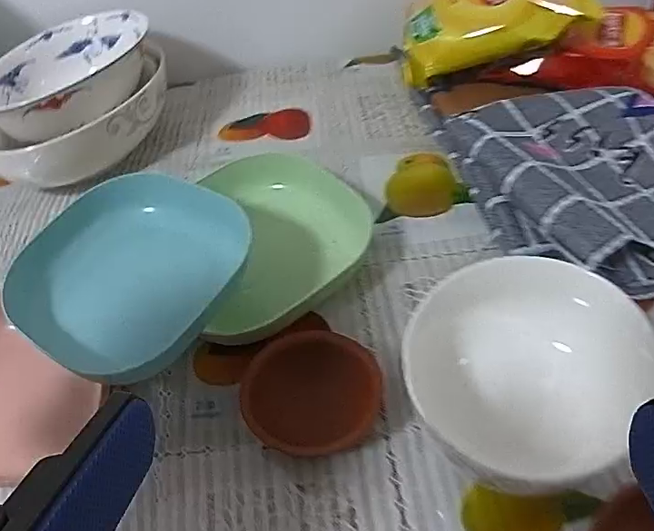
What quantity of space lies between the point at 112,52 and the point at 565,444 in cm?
51.3

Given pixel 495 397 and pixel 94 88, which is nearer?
pixel 495 397

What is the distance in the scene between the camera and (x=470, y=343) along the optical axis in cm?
27.8

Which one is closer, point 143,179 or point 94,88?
point 143,179

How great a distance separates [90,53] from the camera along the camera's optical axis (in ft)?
1.662

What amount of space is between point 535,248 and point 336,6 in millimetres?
358

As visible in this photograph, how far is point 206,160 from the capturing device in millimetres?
454

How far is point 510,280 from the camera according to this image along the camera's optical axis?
0.903 feet

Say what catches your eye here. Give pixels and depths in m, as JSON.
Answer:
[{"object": "small brown dish", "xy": [312, 393], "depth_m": 0.286}, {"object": "white bowl", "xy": [532, 366], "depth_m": 0.287}, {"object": "checked cloth", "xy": [637, 184], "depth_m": 0.341}]

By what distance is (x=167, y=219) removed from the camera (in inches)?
13.77

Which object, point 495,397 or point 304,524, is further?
point 495,397

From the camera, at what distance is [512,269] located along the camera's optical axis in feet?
0.898

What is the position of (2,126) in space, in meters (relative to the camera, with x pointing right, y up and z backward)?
(-0.283, 0.114, -0.414)

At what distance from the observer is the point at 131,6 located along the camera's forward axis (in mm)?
512

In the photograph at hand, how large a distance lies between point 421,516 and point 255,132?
1.143ft

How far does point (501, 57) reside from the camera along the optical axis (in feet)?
1.467

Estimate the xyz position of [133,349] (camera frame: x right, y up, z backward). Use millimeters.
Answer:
(-103, -45, -283)

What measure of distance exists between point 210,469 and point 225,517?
28 millimetres
